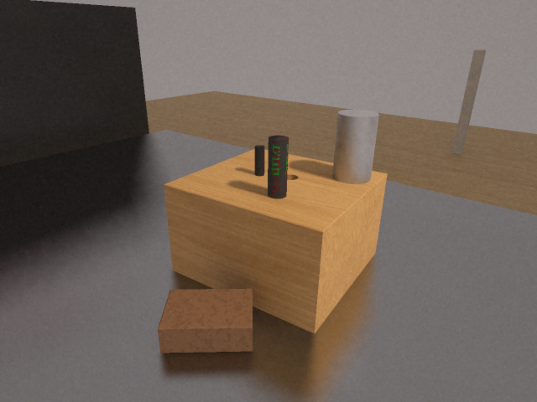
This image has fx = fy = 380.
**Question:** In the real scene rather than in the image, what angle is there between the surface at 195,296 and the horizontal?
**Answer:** 0°.

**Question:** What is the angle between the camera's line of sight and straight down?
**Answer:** 66°.

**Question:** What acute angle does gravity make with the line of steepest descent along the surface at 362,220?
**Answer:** 0°.

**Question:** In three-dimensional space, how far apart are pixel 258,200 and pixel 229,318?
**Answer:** 7.6 centimetres.

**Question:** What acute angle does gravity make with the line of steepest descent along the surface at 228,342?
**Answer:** 0°.

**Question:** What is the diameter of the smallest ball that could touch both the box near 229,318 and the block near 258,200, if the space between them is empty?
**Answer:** 0.4 centimetres.

